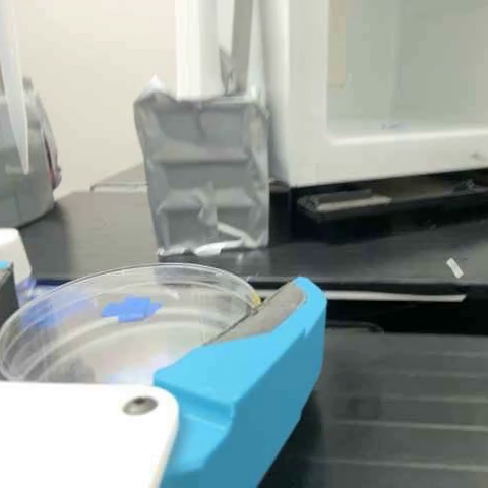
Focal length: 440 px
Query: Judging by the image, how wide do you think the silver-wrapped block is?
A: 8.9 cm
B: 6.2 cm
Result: A: 8.9 cm
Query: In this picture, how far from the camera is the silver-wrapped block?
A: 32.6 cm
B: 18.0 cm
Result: A: 32.6 cm
